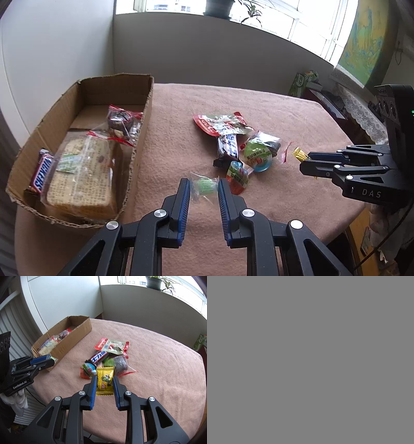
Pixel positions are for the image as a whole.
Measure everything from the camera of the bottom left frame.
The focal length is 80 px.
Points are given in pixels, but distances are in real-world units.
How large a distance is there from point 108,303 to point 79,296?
333 millimetres

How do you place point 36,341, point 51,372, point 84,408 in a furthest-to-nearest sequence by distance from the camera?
point 36,341
point 51,372
point 84,408

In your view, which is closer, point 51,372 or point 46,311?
point 51,372

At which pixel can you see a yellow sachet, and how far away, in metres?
(105,381), 0.116 metres

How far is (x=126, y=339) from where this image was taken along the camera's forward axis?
10.80 inches

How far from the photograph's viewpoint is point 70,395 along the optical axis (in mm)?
174

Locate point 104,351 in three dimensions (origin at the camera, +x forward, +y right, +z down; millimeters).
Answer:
(227, 2, -19)

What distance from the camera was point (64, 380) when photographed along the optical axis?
0.661 feet

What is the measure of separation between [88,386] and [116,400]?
3.9cm

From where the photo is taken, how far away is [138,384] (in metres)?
0.174

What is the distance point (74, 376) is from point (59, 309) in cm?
41.5

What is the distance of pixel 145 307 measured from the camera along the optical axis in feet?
1.699

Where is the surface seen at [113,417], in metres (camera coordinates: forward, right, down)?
(0.136, 0.020, 0.128)

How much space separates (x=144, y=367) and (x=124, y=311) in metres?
0.662

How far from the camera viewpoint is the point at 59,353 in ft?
0.775

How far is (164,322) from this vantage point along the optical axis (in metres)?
0.514

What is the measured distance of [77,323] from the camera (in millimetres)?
358

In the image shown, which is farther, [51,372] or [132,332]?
[132,332]
